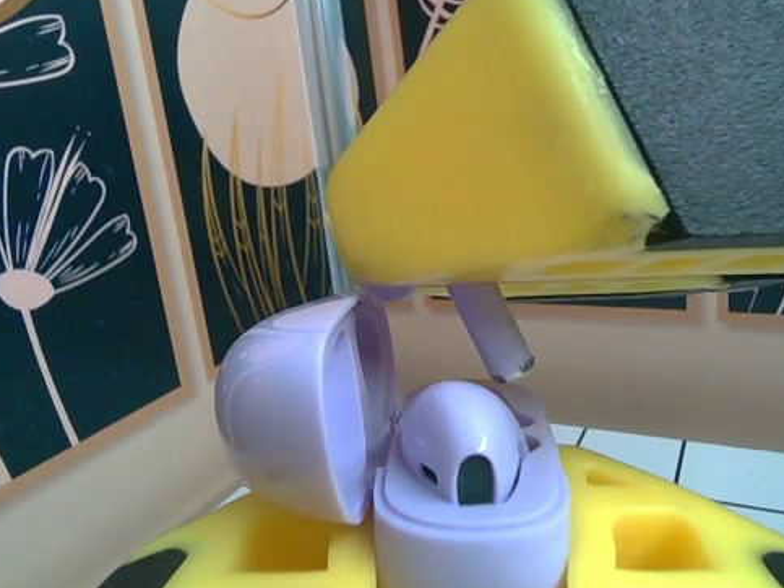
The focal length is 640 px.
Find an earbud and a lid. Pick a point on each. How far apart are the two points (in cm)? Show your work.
Earbud: at (461, 441), depth ~ 7.3 cm
Lid: at (307, 392), depth ~ 7.3 cm
Gap in the image plane ~ 1.8 cm
Depth gap = 7.3 - 7.3 = 0.0 cm
Straight-line distance = sqrt(gap in the image plane**2 + depth gap**2) = sqrt(1.8**2 + 0.0**2) = 1.8 cm
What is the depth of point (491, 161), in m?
0.068
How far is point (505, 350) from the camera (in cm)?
8.3
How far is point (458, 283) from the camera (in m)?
0.080
